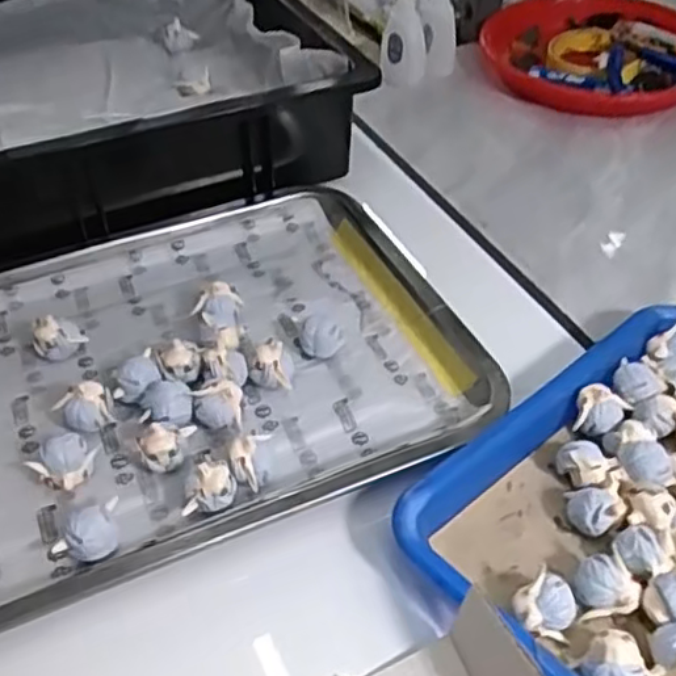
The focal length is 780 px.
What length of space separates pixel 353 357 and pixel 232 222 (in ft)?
0.563

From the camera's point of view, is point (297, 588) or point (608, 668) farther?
point (297, 588)

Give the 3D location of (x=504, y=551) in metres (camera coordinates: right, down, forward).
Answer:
(0.082, 0.105, 0.383)

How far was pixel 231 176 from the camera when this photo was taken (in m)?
0.610

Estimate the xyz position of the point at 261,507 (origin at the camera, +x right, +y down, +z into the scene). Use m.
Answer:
(-0.038, 0.083, 0.382)

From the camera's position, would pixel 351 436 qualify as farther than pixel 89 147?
No

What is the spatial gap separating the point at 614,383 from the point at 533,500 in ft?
0.269

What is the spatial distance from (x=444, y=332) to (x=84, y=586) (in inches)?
9.80

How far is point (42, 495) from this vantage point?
41.1 centimetres

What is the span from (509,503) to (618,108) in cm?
42.6

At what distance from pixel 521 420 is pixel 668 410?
0.079 metres

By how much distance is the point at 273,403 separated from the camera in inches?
17.93

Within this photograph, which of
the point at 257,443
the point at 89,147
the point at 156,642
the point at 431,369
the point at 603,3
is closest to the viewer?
the point at 156,642

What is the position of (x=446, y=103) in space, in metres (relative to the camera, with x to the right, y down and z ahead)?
(0.105, -0.226, 0.758)

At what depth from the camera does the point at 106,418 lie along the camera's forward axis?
441mm

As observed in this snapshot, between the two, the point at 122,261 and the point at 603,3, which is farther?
the point at 603,3

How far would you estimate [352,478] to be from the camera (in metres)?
0.387

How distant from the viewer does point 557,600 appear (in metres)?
0.341

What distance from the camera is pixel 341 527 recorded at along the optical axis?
39.7 cm

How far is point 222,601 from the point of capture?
1.248ft

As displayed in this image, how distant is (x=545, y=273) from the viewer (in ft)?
1.778

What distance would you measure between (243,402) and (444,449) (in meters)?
0.116

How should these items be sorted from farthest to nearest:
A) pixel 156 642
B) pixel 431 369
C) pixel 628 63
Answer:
pixel 628 63 > pixel 431 369 > pixel 156 642
